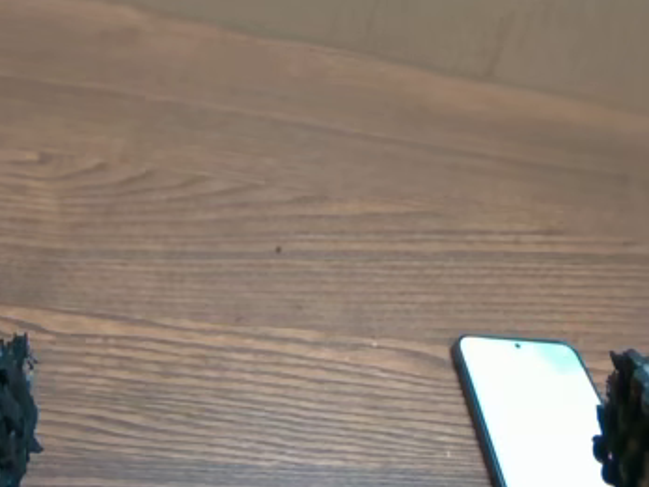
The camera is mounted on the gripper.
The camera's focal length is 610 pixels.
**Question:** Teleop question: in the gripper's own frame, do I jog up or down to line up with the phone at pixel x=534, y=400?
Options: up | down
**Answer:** down

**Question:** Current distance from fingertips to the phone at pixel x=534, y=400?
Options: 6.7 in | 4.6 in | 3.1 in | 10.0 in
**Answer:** 10.0 in

